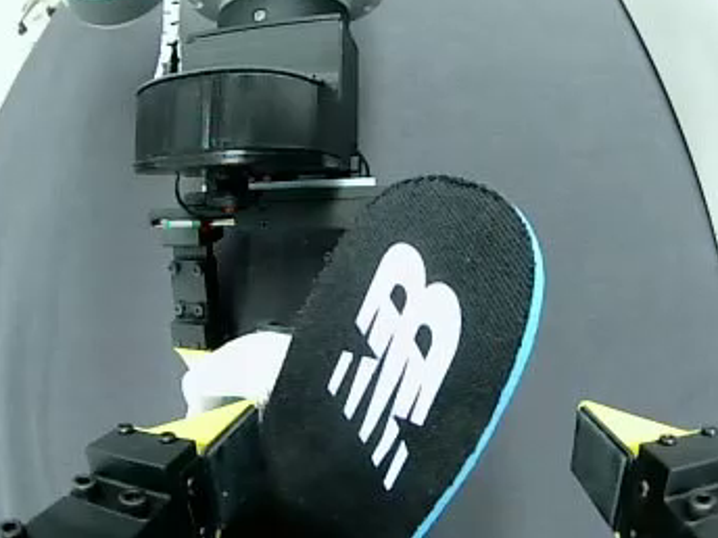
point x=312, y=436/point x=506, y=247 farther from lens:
point x=312, y=436
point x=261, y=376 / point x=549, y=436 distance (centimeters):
17.3
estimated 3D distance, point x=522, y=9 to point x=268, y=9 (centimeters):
28.0
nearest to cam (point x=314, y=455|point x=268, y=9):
point x=314, y=455
